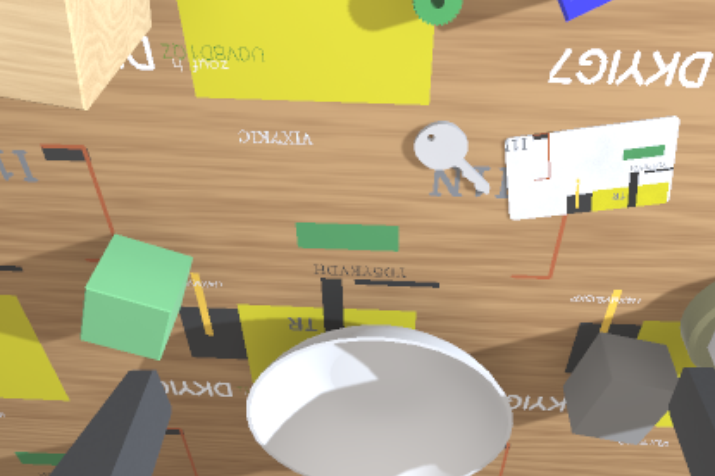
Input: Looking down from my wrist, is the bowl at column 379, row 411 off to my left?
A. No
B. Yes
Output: B
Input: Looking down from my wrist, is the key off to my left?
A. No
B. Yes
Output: A
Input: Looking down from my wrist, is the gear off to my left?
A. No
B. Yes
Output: A
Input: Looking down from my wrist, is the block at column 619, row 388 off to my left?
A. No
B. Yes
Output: A
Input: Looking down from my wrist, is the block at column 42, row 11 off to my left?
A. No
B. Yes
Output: B
